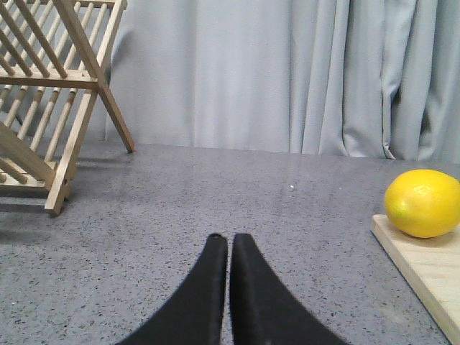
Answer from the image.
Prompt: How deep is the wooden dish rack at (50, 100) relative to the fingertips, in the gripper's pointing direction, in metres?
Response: about 0.381 m

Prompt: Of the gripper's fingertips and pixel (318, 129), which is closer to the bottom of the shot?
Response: the gripper's fingertips

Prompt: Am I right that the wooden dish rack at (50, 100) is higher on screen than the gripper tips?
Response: yes

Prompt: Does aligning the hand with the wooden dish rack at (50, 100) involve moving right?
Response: no

